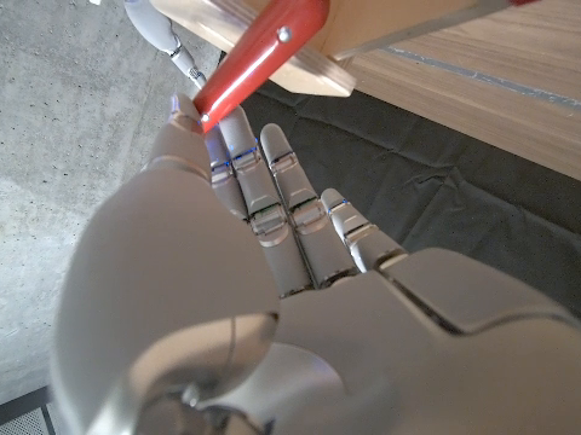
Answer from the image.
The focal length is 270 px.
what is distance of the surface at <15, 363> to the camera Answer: Around 96.2 centimeters.
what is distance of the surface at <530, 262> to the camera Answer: Around 51.8 centimeters.
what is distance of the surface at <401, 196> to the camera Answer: Around 62.5 centimeters.
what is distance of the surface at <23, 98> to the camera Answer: Around 62.2 centimeters.
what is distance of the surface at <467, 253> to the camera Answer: Around 56.3 centimeters.
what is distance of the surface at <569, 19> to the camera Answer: Around 21.0 centimeters.
